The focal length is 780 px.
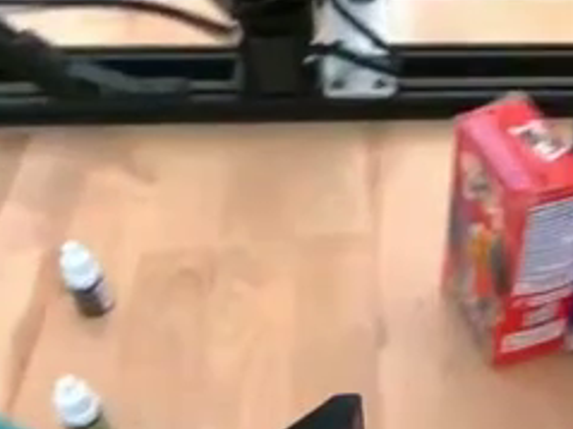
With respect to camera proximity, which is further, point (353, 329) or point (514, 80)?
point (514, 80)

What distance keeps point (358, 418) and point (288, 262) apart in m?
0.383

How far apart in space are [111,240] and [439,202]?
209 mm

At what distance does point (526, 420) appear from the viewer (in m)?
0.381

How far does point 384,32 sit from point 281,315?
274 mm

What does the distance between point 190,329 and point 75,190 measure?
0.490 feet

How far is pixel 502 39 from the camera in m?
0.644

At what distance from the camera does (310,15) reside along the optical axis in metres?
0.549

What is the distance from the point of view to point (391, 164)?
54.4 cm

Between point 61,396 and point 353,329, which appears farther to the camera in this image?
point 353,329

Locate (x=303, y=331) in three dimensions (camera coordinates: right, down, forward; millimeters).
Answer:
(11, 67, 441)

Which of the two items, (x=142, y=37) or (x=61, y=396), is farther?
(x=142, y=37)

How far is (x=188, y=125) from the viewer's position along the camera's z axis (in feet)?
1.943

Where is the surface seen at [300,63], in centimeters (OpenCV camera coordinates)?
(1.3, -10.5, 56.6)

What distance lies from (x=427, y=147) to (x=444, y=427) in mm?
234

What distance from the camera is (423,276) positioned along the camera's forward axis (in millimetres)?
463

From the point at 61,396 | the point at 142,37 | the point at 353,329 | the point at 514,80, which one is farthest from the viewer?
the point at 142,37

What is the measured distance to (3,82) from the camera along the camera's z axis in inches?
24.31

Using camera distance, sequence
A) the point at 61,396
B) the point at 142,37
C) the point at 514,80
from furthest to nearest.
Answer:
the point at 142,37 > the point at 514,80 > the point at 61,396

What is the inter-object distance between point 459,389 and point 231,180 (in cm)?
22.3

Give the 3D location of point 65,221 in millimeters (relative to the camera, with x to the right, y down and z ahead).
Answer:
(-135, 6, 525)

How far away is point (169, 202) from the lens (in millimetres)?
531

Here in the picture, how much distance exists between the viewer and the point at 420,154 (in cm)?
54.9
